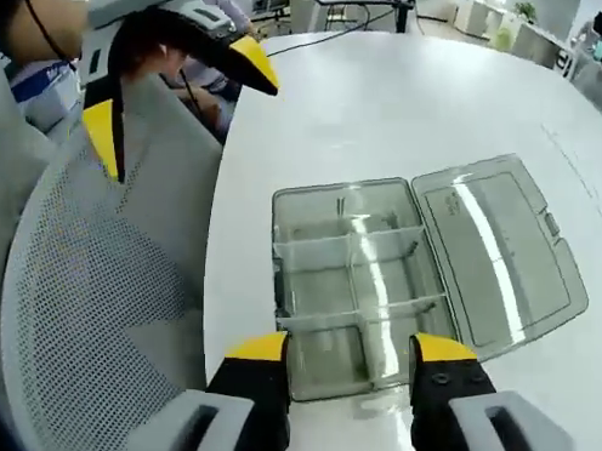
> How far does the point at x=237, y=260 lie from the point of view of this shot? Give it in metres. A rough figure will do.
0.24 m.
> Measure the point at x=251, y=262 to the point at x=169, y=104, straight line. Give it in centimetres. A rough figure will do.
21 cm.
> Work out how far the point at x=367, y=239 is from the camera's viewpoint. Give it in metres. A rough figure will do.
0.18 m.
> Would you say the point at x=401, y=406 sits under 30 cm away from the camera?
Yep.
